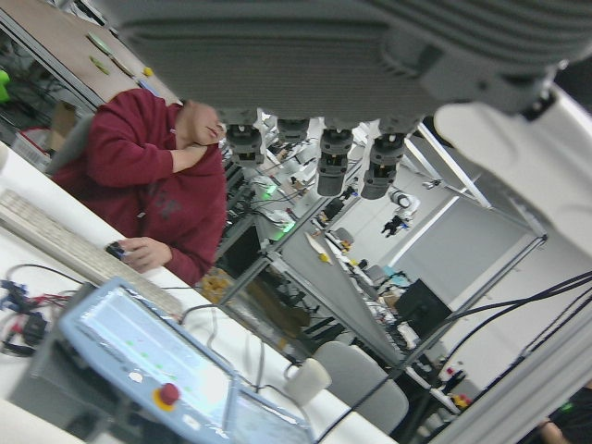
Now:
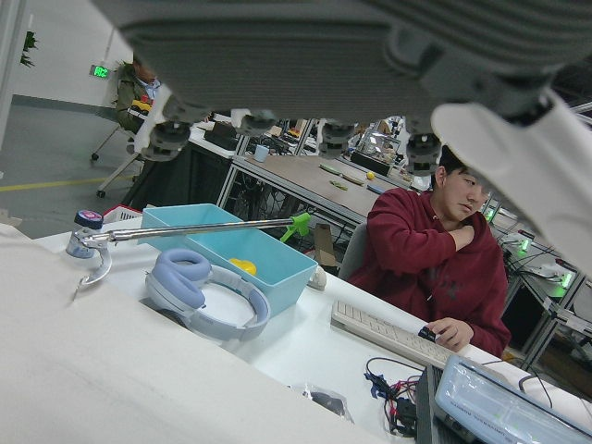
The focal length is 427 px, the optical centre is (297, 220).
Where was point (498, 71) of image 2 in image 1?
on the gripper
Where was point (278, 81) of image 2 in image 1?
on the gripper
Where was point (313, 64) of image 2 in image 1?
on the gripper
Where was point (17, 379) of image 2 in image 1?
out of view
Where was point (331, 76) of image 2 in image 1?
on the gripper
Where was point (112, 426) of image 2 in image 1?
out of view
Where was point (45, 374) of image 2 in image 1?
out of view
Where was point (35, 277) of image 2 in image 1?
out of view
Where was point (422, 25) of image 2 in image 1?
on the gripper
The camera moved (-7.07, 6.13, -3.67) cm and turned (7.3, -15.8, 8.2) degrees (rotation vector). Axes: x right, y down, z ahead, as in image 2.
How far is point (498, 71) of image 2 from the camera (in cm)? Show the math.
Same point in image 1: it moves with the camera, so can't triangulate
Estimated depth ≈ 6.7 cm
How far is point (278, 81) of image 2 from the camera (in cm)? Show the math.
Same point in image 1: it moves with the camera, so can't triangulate
Estimated depth ≈ 8.4 cm
